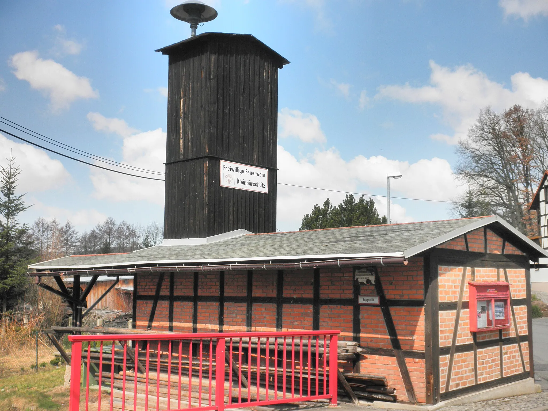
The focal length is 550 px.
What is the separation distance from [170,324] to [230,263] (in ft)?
9.86

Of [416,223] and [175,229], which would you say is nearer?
[416,223]

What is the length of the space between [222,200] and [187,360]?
20.7ft

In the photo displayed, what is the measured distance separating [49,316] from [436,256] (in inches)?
679

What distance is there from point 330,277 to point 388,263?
2099 mm

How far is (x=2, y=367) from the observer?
15.1 m

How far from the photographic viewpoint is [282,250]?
9.87 meters

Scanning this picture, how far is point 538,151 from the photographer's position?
33.4 m

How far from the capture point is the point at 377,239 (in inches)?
374

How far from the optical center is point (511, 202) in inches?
1323

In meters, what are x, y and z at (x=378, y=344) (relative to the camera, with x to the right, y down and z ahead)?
(1.66, 2.21, 8.79)

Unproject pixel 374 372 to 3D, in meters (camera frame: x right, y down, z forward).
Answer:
(1.59, 2.65, 8.75)

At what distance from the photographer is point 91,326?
21.6m

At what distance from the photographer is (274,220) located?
17.0 meters

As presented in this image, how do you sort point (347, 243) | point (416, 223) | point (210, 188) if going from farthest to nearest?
point (210, 188) > point (416, 223) > point (347, 243)

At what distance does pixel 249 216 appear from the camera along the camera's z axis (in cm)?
1617

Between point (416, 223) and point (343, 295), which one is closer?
point (343, 295)

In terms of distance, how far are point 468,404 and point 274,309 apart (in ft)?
11.9

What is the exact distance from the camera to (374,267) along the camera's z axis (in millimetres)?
8938

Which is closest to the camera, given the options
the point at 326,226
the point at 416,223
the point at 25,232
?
the point at 416,223

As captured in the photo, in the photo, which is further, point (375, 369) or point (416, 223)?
point (416, 223)

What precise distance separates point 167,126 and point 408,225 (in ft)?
27.6

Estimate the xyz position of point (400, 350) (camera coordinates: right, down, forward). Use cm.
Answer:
(195, 224, 852)
